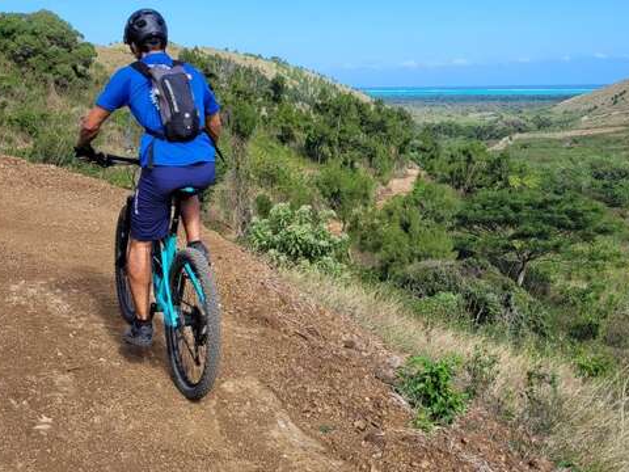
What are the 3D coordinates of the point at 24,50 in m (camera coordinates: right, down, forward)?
(-12.59, -8.05, 28.27)

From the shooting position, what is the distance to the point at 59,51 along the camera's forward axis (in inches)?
1152

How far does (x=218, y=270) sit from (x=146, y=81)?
3.09m

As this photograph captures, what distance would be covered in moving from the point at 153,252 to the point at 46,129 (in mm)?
11281

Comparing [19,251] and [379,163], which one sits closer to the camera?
[19,251]

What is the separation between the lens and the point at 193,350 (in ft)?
12.2

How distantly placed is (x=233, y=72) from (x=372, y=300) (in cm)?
7095

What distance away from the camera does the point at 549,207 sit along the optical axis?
3826 centimetres

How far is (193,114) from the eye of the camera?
10.8ft

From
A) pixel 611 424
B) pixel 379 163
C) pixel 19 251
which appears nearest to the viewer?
pixel 611 424

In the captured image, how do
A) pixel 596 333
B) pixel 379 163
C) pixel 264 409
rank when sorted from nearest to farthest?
pixel 264 409 → pixel 596 333 → pixel 379 163

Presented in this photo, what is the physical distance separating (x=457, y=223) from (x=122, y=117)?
1097 inches

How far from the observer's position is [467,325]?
9.16 metres

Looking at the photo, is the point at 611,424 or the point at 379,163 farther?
the point at 379,163

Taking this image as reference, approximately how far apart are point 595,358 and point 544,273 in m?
31.5

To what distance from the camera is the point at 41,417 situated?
3.27 m

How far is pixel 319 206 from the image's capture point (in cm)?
2994

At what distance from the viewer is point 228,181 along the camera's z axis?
1669cm

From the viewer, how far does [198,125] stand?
332 centimetres

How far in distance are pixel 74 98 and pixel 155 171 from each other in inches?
754

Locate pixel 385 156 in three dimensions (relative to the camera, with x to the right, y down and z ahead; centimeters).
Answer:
(575, -638, 5217)

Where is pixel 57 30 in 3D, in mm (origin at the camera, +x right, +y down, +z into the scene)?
(-12741, -10150, 32229)

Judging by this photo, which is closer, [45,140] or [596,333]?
[45,140]
